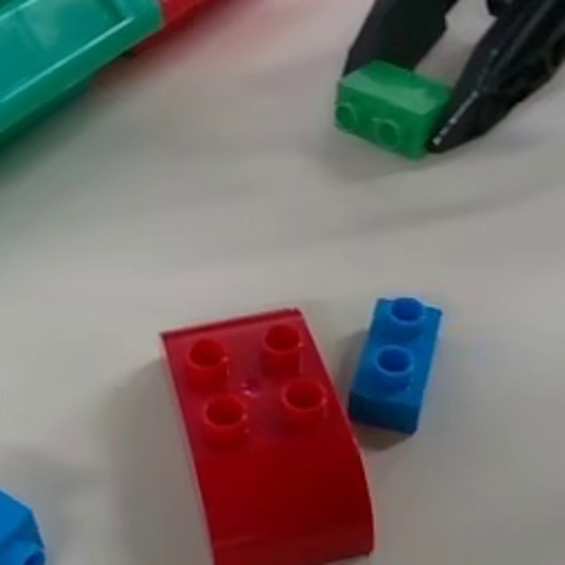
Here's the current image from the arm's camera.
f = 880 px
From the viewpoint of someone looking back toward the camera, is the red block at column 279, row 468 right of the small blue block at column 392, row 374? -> yes
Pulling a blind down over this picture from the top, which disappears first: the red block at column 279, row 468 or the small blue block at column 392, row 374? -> the small blue block
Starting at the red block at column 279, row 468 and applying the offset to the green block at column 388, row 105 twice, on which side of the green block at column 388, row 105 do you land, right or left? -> right
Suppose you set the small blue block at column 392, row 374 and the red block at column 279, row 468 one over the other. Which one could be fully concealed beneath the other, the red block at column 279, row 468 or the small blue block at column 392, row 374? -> the small blue block
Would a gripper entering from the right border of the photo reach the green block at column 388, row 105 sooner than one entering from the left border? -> yes
